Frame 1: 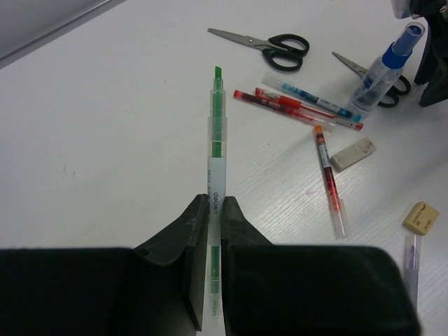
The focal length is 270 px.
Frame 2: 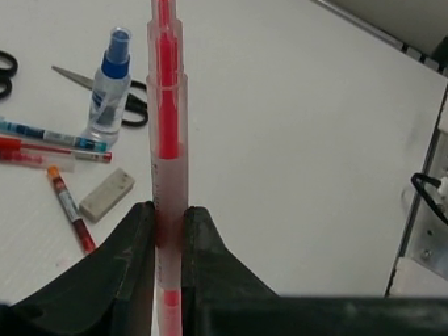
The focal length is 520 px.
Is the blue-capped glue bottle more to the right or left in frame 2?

left

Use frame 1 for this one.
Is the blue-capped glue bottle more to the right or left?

right

